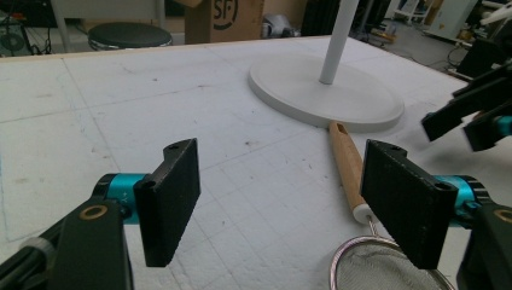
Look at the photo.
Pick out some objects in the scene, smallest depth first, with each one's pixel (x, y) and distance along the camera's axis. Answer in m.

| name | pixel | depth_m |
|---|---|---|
| white round stand | [314, 91] | 0.330 |
| black round stool | [105, 36] | 0.974 |
| cardboard box | [210, 21] | 1.638 |

